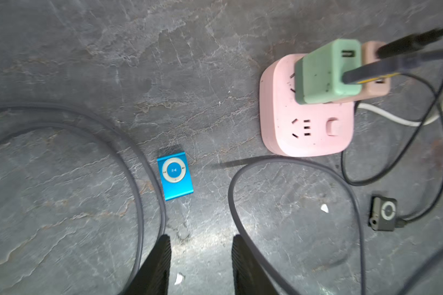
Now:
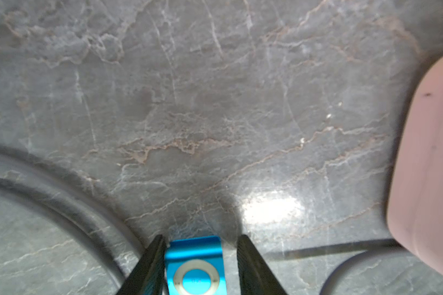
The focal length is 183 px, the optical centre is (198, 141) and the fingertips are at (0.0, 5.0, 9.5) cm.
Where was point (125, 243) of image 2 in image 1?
[135, 159]
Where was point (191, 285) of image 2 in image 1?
[171, 171]
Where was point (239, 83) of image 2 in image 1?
[189, 77]
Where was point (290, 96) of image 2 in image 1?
[212, 83]
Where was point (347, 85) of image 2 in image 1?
[234, 79]
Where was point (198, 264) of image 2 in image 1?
[174, 159]
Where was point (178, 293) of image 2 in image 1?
[165, 178]
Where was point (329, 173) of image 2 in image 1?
[234, 118]
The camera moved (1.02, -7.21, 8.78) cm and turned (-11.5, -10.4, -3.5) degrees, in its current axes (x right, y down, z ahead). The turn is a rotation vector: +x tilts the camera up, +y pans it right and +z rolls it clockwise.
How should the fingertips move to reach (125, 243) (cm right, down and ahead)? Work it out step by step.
Same point in image 1: (135, 159)
Lens distortion: small
Corrected for the turn = (135, 159) rotated by (11.5, 10.4, 3.5) degrees = (170, 119)
Disparity in y = 119 - 243 = -124 px
Pixels from centre = 119 - 141 = -22 px
Depth = (focal length * move down - pixels from centre * move ahead) / disparity = (183 * (-7.21) - (-22) * 8.78) / (-124) = (-1319.43 - (-193.16)) / (-124) = -1126.27 / (-124) = 9.1 cm
Right of the camera ~ -3.7 cm
Down from the camera ~ 4.8 cm
From the fingertips = (right, down, depth) - fingertips = (-3.7, 4.8, 9.1) - (0.0, 5.0, 9.5) = (-3.7, -0.2, -0.4) cm
Is that point where the fingertips would close? maybe
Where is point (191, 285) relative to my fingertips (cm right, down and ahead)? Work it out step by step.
Same point in image 1: (171, 171)
Lens distortion: small
Corrected for the turn = (171, 171) rotated by (11.5, 10.4, 3.5) degrees = (204, 133)
Disparity in y = 133 - 285 = -152 px
Pixels from centre = 133 - 141 = -8 px
Depth = (focal length * move down - pixels from centre * move ahead) / disparity = (183 * (-7.21) - (-8) * 8.78) / (-152) = (-1319.43 - (-70.24)) / (-152) = -1249.19 / (-152) = 8.2 cm
Right of the camera ~ -0.3 cm
Down from the camera ~ 6.1 cm
From the fingertips = (right, down, depth) - fingertips = (-0.3, 6.1, 8.2) - (0.0, 5.0, 9.5) = (-0.3, 1.1, -1.3) cm
Is that point where the fingertips would close? yes
